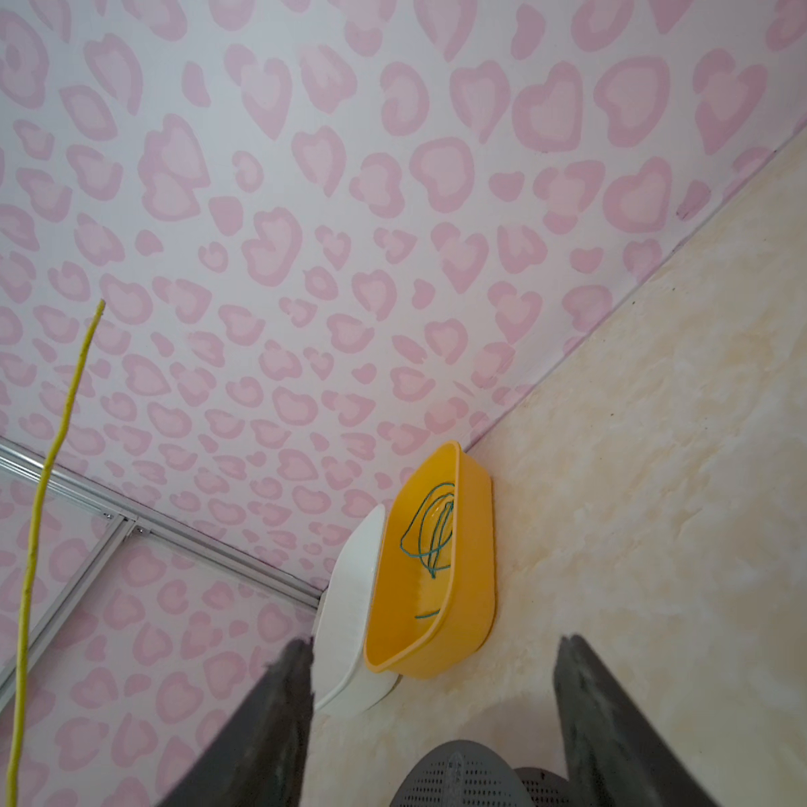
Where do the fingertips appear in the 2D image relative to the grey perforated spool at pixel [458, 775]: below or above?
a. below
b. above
b
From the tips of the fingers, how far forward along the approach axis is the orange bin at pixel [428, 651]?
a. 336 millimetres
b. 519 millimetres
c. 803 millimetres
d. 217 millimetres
d
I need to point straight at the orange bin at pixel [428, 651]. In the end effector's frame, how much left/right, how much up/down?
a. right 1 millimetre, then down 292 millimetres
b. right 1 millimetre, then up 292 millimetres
a
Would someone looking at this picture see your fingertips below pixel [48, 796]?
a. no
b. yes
a
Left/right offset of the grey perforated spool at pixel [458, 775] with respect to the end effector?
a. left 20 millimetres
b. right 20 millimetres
b
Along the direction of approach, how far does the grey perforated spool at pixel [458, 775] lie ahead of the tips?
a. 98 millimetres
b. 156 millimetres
a
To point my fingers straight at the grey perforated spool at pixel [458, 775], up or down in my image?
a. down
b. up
a
